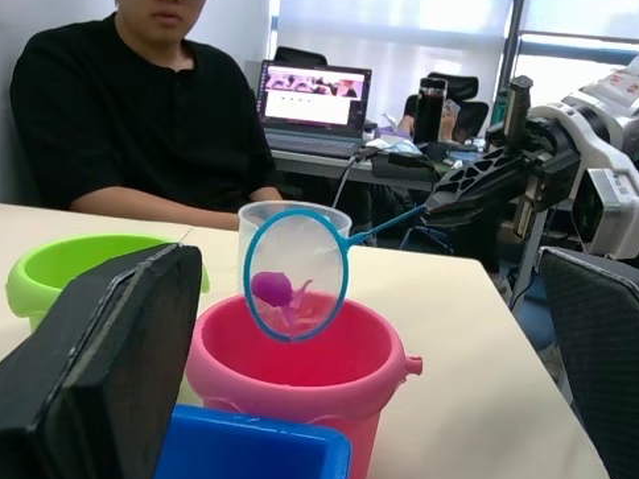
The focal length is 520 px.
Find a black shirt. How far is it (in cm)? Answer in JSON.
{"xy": [132, 115], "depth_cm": 93.9}
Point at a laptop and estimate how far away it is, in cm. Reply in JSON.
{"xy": [309, 100], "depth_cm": 147.5}
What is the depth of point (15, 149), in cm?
91.8
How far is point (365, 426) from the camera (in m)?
0.270
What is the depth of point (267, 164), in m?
1.173
